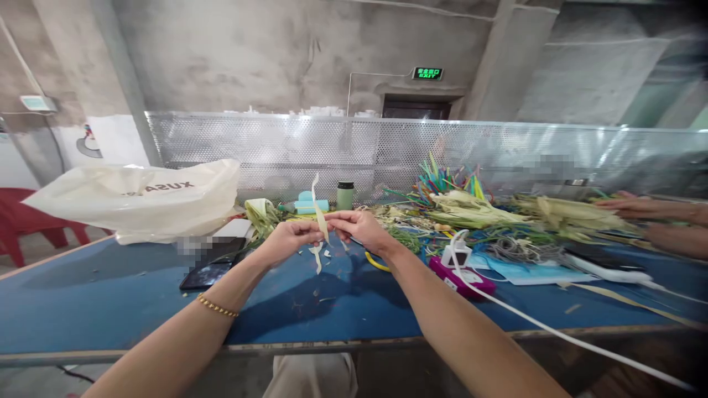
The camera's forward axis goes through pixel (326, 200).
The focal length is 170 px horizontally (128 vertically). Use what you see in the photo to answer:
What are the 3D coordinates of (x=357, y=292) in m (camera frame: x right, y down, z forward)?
(0.054, 0.213, 0.299)

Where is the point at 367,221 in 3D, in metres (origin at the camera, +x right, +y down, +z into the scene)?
(0.071, 0.050, 0.303)

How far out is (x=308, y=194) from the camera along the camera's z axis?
2.548 feet

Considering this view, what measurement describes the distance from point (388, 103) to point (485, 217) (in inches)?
93.77

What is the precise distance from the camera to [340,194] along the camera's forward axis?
2.351 ft

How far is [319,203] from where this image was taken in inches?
28.58

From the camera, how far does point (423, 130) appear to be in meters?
0.91

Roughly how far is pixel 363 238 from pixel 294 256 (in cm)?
22.1

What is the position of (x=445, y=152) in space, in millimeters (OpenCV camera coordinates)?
(530, -280, 768)

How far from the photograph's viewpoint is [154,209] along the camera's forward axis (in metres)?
0.42

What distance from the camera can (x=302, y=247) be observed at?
1.503 feet

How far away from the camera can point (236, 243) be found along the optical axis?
43.4 cm

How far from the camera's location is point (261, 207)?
21.73 inches

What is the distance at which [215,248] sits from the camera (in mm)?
403

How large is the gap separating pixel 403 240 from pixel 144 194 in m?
0.79
